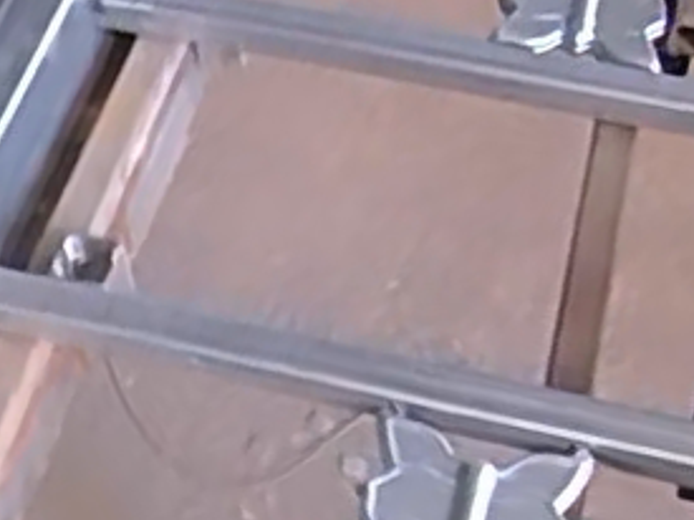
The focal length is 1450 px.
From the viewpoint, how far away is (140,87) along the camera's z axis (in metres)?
0.708

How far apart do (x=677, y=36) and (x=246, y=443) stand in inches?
37.39

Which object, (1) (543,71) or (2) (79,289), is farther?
(1) (543,71)

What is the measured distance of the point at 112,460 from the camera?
1.549 metres

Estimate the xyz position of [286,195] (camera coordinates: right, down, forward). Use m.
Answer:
(-0.075, -0.079, 1.795)

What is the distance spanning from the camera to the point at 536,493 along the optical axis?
0.550 m

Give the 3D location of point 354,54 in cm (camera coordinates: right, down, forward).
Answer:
(0.4, -10.0, 71.1)

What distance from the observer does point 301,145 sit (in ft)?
5.934

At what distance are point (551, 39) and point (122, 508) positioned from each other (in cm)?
96.4

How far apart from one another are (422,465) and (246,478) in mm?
1006

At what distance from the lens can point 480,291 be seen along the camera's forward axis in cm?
176.6

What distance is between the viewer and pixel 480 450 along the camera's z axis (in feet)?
1.852

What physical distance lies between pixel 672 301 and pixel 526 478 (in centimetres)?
125.5

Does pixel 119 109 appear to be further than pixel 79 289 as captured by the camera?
Yes

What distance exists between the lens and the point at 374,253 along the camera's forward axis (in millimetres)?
1758

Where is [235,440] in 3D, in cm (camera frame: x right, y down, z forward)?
(-12.0, 19.6, 157.3)

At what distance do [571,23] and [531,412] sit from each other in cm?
22.1

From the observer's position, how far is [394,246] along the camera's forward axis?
1766 mm

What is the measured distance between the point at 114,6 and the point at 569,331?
0.893 feet

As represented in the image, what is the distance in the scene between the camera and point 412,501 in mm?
545
